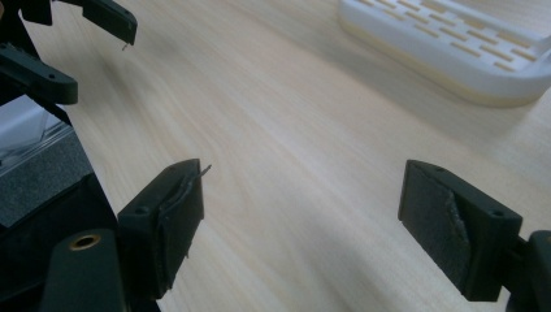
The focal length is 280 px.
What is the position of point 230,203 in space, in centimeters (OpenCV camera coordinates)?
(-2.6, 2.8, 16.9)

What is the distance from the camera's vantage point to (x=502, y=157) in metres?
0.16

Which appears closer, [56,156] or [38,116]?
[56,156]

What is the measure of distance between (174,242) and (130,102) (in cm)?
19.4

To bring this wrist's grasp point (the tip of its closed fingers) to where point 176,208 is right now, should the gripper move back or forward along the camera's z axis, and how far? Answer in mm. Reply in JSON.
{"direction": "back", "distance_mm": 40}

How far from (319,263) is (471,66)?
146mm

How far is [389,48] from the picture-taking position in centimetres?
21.2

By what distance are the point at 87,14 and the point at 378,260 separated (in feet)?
0.87

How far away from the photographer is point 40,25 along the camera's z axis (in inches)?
12.73

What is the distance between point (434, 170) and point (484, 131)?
0.11 meters

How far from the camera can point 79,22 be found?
314mm

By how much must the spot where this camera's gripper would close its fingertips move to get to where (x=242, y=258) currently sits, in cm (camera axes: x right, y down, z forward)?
(-2.6, 4.8, 3.8)

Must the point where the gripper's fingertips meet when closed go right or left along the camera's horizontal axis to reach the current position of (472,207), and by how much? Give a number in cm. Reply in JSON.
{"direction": "right", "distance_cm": 4.0}

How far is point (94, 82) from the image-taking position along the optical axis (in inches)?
9.92

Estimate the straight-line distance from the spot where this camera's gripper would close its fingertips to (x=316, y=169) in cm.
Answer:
6.3

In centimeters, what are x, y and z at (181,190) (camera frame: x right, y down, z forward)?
(-2.7, 1.0, 8.0)

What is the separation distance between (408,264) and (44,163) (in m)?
1.39

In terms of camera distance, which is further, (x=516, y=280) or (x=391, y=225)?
(x=391, y=225)

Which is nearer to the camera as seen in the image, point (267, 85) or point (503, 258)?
point (503, 258)

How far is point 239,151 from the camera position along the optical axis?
188 millimetres

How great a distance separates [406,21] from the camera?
0.714 feet

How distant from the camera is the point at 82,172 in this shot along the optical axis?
3.521 ft

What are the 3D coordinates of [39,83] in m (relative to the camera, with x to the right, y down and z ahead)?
(-0.137, -0.042, 0.163)

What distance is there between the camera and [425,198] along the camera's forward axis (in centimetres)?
8.7

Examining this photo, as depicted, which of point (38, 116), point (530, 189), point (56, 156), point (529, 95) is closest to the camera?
point (530, 189)

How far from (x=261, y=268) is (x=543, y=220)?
14.2cm

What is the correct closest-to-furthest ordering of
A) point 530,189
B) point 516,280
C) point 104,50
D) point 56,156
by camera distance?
point 516,280, point 530,189, point 104,50, point 56,156
